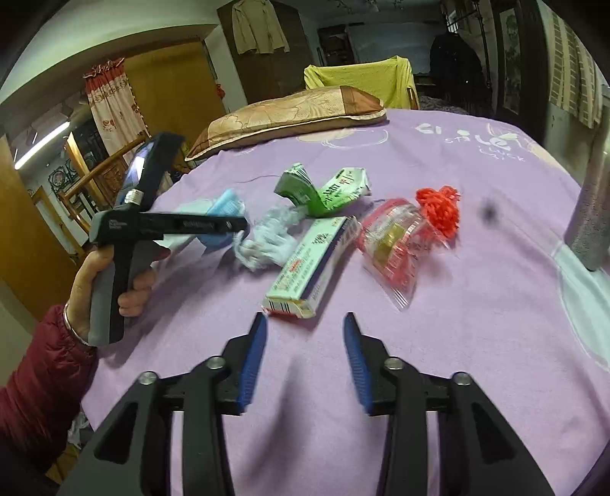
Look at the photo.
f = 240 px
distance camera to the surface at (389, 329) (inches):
6.2
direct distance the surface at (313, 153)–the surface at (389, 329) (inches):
15.1
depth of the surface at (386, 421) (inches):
4.5
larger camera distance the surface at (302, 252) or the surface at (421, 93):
surface at (421, 93)
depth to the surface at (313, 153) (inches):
17.1
